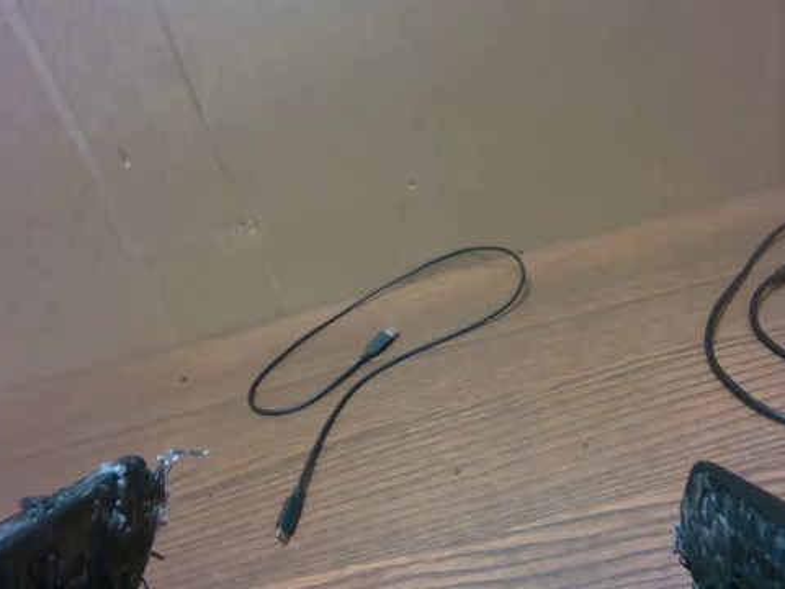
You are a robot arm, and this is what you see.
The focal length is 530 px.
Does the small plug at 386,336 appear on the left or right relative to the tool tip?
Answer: Left
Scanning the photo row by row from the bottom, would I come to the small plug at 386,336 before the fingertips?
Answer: No
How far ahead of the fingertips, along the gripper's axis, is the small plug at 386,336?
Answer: ~387 mm
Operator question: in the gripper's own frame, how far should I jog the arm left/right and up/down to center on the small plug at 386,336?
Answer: 43 mm to the left and 185 mm down
